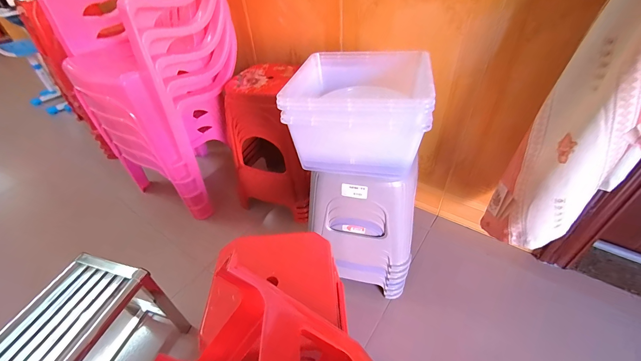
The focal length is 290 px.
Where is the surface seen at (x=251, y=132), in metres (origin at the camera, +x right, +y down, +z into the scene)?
(-0.249, -0.171, 1.034)

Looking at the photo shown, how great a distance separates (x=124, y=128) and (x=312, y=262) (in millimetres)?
962

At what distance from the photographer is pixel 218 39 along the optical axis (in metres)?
1.009

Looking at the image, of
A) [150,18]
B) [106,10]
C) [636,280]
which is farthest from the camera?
[106,10]

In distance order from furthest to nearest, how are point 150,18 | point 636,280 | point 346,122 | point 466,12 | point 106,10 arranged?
point 106,10 → point 636,280 → point 150,18 → point 466,12 → point 346,122

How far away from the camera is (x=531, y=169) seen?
0.669 metres

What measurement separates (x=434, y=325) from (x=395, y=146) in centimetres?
62.4

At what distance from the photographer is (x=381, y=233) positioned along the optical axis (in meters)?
0.752

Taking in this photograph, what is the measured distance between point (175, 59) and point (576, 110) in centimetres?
106.0

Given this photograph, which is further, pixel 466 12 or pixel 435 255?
pixel 435 255

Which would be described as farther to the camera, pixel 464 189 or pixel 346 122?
pixel 464 189

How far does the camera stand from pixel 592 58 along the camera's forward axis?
0.553 metres

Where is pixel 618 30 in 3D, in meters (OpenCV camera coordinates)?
(0.531, -0.266, 0.512)

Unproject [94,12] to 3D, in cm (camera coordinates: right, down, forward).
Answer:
(-83.9, -62.5, 106.9)

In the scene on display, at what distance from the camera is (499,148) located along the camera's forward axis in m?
0.854

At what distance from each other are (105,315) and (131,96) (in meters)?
0.619

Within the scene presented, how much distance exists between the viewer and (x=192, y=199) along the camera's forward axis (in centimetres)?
113.5

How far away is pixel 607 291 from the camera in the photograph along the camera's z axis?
3.082 feet

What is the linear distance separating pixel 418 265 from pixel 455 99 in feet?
1.850

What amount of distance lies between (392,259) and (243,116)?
66.9 cm

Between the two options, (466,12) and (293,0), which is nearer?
(466,12)

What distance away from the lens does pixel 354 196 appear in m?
0.687

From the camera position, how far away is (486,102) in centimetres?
84.1
